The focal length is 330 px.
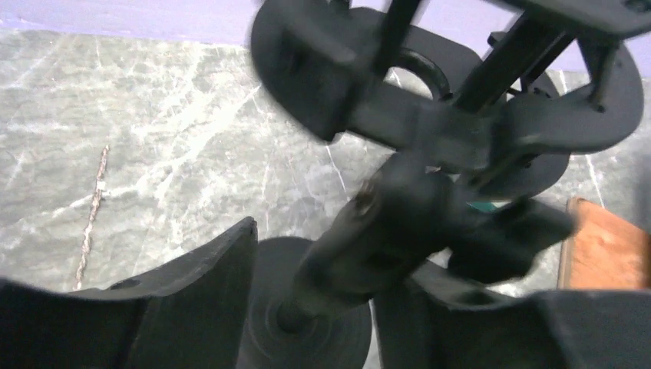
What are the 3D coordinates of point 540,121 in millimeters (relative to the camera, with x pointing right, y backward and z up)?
(45, -68, 13)

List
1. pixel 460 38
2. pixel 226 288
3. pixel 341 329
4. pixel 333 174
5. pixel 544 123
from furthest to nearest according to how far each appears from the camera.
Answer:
pixel 460 38
pixel 333 174
pixel 341 329
pixel 226 288
pixel 544 123

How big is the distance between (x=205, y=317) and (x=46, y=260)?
18.2cm

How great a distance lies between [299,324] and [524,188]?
15.0cm

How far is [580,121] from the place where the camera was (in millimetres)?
71

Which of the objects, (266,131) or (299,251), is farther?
(266,131)

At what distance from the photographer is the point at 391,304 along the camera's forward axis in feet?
0.30

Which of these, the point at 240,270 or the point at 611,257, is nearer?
the point at 240,270

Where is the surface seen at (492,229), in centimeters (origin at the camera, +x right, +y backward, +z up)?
(3.1, -6.1, -0.8)

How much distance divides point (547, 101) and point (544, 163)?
22mm

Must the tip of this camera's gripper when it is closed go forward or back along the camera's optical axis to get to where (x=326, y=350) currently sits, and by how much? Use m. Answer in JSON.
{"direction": "forward", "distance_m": 0.049}

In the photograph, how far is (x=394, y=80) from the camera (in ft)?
1.13

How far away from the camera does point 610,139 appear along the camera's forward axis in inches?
2.83

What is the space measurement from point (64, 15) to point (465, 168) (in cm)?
35.4

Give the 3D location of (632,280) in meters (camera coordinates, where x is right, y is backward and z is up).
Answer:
(0.256, -0.273, -0.079)

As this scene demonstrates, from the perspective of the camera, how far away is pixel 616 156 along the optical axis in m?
0.36

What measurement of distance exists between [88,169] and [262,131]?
13.0cm

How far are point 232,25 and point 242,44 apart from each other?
20 mm

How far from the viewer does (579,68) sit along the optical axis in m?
0.42

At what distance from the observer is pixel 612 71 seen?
7.9 centimetres

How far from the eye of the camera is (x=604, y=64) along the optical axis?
7.5 cm

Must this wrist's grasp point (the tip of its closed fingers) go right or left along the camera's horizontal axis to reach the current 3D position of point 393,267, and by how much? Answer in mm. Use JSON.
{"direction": "right", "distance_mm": 22}

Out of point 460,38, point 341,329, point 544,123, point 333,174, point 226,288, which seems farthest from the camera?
point 460,38

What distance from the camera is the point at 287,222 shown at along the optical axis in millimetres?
249

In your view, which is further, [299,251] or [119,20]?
[119,20]

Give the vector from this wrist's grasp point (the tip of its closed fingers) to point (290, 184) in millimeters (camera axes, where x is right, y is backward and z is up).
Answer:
(-21, -115, 19)

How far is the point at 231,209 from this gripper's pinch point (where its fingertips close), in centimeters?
11.3
